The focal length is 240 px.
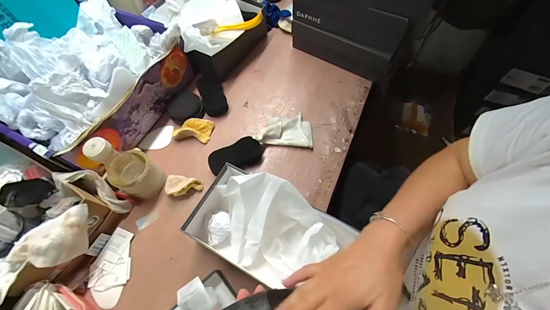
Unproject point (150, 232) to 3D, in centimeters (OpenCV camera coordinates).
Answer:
(-26.7, 16.7, 51.9)

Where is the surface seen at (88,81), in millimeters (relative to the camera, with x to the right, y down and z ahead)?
(-386, -151, 499)

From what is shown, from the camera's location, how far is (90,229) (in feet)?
1.597

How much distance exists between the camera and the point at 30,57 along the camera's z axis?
1.574ft

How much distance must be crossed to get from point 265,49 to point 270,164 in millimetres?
376

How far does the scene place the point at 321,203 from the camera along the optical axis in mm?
541

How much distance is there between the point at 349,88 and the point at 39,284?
0.793 m

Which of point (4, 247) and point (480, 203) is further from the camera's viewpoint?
point (4, 247)

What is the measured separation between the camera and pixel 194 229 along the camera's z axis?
50.3 cm

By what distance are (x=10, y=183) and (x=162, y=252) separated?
1.126 feet

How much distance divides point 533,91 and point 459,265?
777 mm

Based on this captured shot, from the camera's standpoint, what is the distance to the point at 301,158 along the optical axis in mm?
595

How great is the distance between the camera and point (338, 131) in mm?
618

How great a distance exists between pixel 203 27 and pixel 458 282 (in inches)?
29.04

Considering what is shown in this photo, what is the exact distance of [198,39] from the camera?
58.5 centimetres

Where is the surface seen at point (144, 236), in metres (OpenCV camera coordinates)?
(-0.278, 0.173, 0.516)

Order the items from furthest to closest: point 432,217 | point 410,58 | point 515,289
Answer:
point 410,58, point 432,217, point 515,289

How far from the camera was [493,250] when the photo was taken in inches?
8.74

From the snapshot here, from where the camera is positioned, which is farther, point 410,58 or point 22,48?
point 410,58

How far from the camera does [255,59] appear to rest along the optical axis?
0.721m

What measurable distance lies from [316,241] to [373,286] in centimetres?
21.2

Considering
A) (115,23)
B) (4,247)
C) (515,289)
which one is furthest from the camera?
(115,23)
